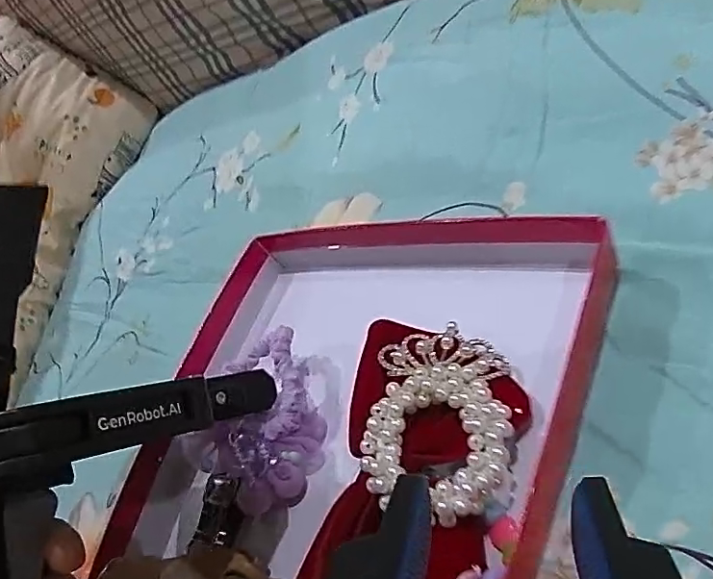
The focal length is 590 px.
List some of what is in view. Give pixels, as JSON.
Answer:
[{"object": "pearl bracelet", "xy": [440, 420]}]

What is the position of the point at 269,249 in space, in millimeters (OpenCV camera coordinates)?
(-49, -23, 333)

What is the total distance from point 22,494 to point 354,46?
34.0 cm

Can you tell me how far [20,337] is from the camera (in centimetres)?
51.3

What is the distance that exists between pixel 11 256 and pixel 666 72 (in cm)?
27.7

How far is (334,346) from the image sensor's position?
0.276 metres

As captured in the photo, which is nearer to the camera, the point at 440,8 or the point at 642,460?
the point at 642,460

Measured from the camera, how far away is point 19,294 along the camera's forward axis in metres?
0.156

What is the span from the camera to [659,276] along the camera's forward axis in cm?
20.8

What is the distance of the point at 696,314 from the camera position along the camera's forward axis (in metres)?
0.192

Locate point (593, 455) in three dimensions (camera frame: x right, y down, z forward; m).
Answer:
(0.079, 0.056, 0.182)

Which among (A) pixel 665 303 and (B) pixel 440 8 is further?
(B) pixel 440 8

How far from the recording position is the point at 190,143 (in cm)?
48.2

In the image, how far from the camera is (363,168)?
33.2 cm

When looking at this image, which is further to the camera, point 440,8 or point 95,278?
point 95,278

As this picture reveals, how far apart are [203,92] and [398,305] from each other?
0.377 meters

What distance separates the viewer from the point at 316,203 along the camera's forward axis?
343mm

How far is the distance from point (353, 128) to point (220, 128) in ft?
0.515
